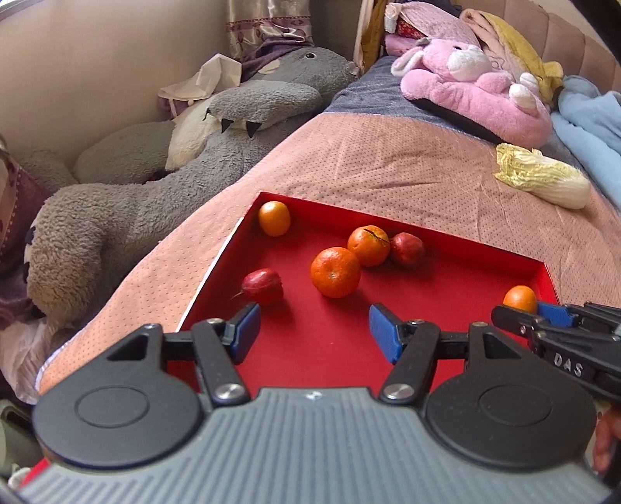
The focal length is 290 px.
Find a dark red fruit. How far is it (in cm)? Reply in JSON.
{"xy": [406, 250], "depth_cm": 25.6}
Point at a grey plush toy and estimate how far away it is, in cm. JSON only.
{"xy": [163, 163], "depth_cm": 80.1}
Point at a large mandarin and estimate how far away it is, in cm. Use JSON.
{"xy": [335, 272], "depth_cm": 22.1}
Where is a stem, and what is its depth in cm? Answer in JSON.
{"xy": [375, 235], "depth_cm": 25.5}
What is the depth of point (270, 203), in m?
0.270
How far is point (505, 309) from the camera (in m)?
0.183
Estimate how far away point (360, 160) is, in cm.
38.7
